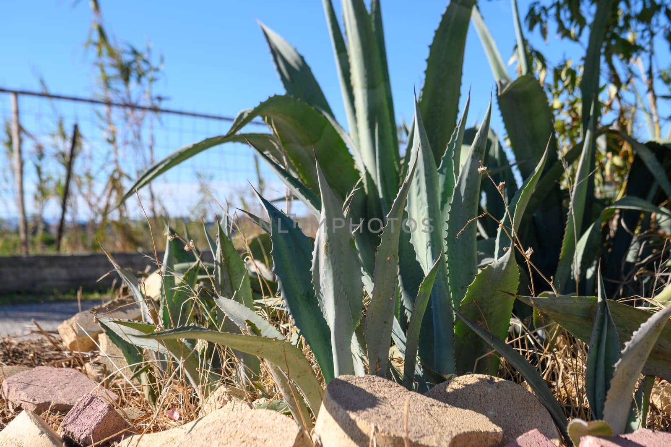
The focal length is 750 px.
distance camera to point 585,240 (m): 1.61
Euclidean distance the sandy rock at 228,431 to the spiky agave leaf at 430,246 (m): 0.47
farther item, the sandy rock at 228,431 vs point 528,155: point 528,155
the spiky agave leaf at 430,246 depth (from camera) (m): 1.31
